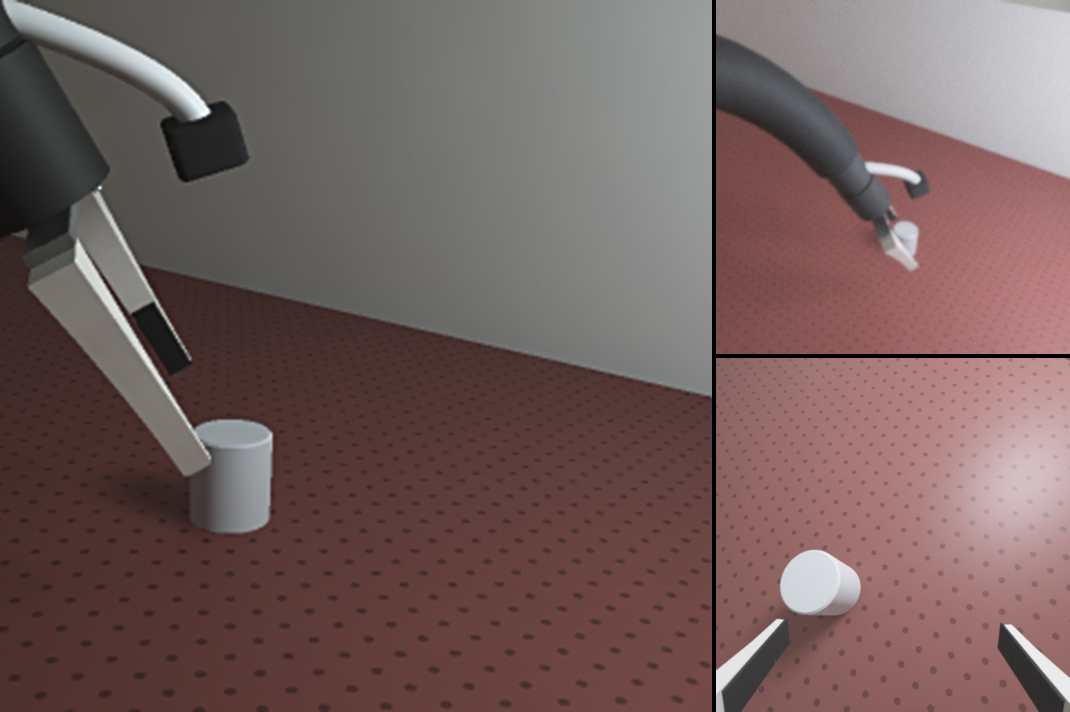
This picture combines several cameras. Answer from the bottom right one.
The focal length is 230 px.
farther target (the cylinder at (x=819, y=585), the point at (x=943, y=588)): the point at (x=943, y=588)
the point at (x=844, y=466) range from camera: 26.5 cm
depth of the point at (x=802, y=560): 17.3 cm
